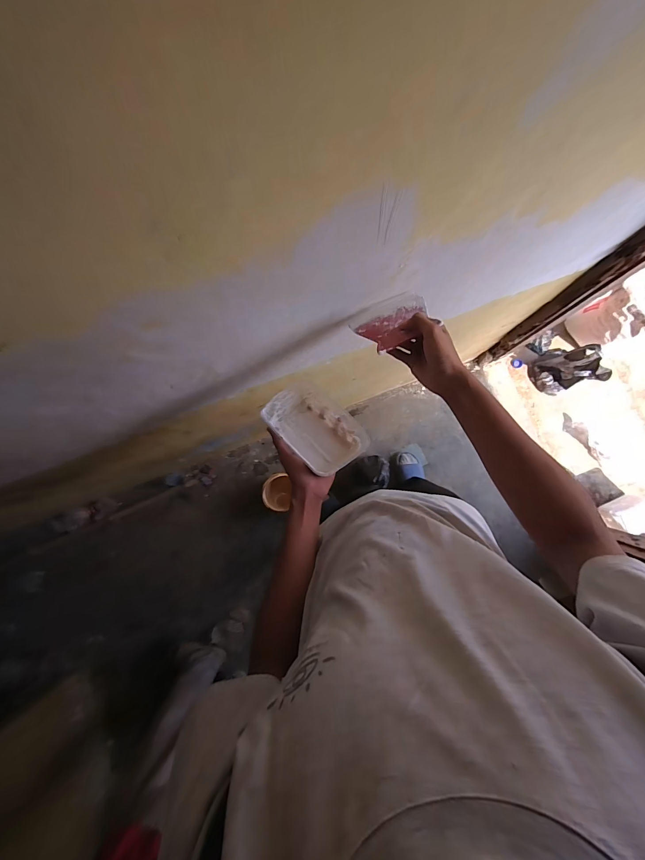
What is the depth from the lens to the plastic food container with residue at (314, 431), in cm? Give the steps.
Edge pixels: (279, 392), (349, 463)
True size parallel to the image plane ≈ 17.7 cm
Apparent size = √((349 − 279)² + (463 − 392)²) = 100 px
Focal length ≈ 330 px
Distance = focal length × true size ÷ apparent size = 330 × 17.7 ÷ 100 = 58.4 cm
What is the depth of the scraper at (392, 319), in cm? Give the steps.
Edge pixels: (355, 334), (424, 300)
True size parallel to the image plane ≈ 12.6 cm
Apparent size = √((424 − 355)² + (334 − 300)²) = 77 px
Distance = focal length × true size ÷ apparent size = 330 × 12.6 ÷ 77 = 54.0 cm
